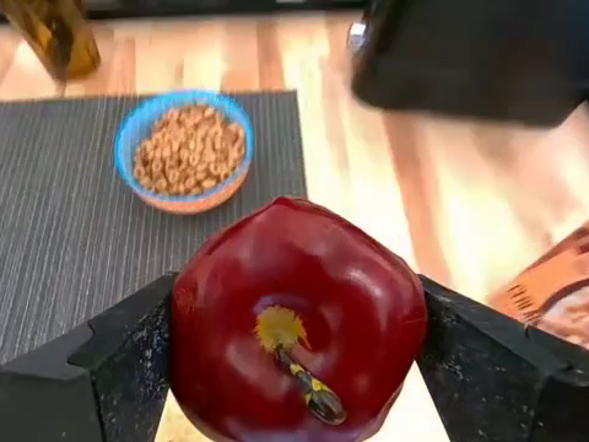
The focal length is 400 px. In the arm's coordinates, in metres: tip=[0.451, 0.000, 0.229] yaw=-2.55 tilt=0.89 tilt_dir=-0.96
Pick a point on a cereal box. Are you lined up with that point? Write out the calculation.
Cereal box: at (585, 289)
Going straight down, the gripper lands at: (294, 291)
Gap right in the image ≈ 0.207 m
Gap up in the image ≈ 0.057 m
Image right, in the arm's axes = (cos(yaw), sin(yaw)) = (cos(-2.55), sin(-2.55)) = (-0.830, -0.558)
Image up, in the arm's axes = (-sin(yaw), cos(yaw)) = (0.558, -0.830)
Move = gap right × image right + gap up × image up = 0.207 × (-0.830, -0.558) + 0.057 × (0.558, -0.830) = (-0.140, -0.163) m
Target = tip + move = (0.451, 0.000) + (-0.140, -0.163) = (0.311, -0.163) m
Length of the move = √((-0.140)² + (-0.163)²) = 0.215 m
Lined up (within 0.02 m)? 0.215 ≥ 0.02, so no
